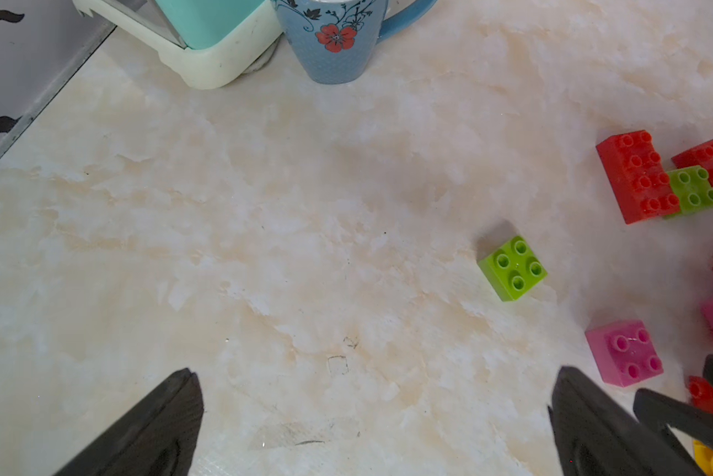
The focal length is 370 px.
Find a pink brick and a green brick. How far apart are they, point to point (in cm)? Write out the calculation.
Pink brick: pixel (621, 343), depth ~ 24.2 cm
Green brick: pixel (511, 267), depth ~ 25.1 cm
Gap in the image plane ~ 8.1 cm
Depth gap = 25.1 - 24.2 = 0.9 cm
Distance = sqrt(gap in the image plane**2 + depth gap**2) = sqrt(8.1**2 + 0.9**2) = 8.1 cm
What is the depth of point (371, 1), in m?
0.216
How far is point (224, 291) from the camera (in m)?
0.255
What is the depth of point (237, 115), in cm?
29.6
